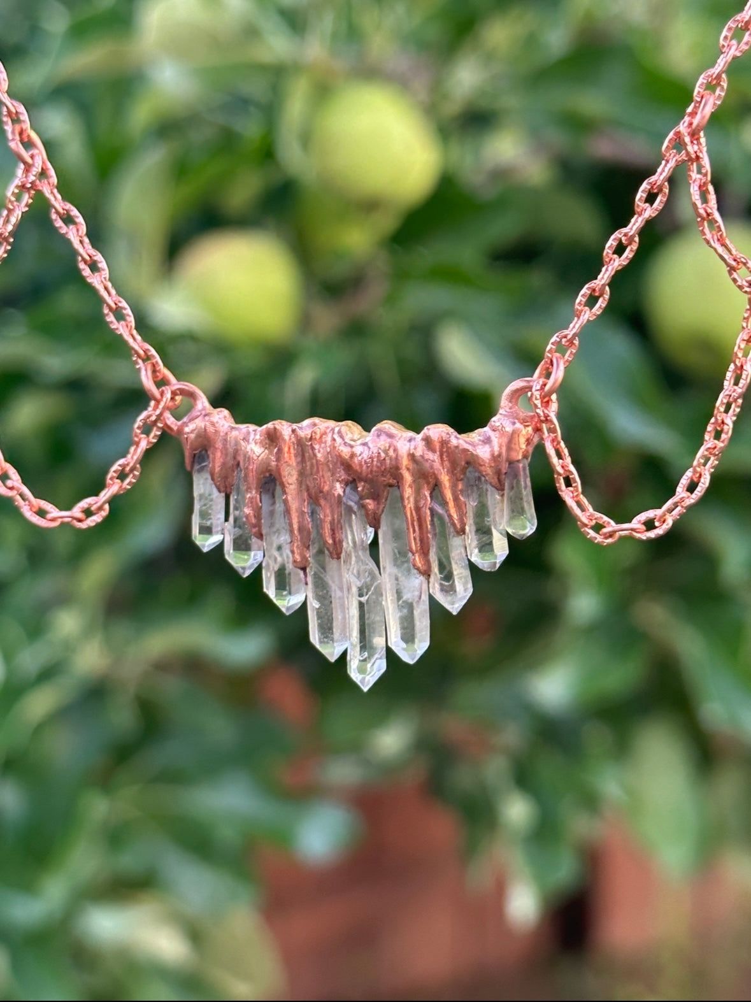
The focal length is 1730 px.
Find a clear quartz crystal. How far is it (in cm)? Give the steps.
Position in the image: (362, 597)
Opposite edges: (351, 487), (369, 685)
Size in the image = sqrt((369 - 351)^2 + (685 - 487)^2) = 199 px
Real size ≈ 2.8 cm
Depth = focal length * real size / size in the image = 1730 * 2.8 / 199 = 24.3 cm
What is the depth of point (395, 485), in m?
0.238
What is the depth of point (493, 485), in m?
0.236
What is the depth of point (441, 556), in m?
0.239
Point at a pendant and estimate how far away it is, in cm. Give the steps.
Position in the image: (355, 503)
Opposite edges: (195, 509), (535, 524)
Size in the image = sqrt((535 - 195)^2 + (524 - 509)^2) = 340 px
Real size ≈ 4.7 cm
Depth = focal length * real size / size in the image = 1730 * 4.7 / 340 = 23.9 cm
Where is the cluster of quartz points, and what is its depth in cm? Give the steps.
Position in the image: (355, 578)
Opposite edges: (193, 539), (502, 560)
Size in the image = sqrt((502 - 193)^2 + (560 - 539)^2) = 310 px
Real size ≈ 4.3 cm
Depth = focal length * real size / size in the image = 1730 * 4.3 / 310 = 24.0 cm
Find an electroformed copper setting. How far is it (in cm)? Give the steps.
Position in the image: (357, 464)
Opposite edges: (189, 467), (529, 455)
Size in the image = sqrt((529 - 189)^2 + (467 - 455)^2) = 340 px
Real size ≈ 4.7 cm
Depth = focal length * real size / size in the image = 1730 * 4.7 / 340 = 23.9 cm
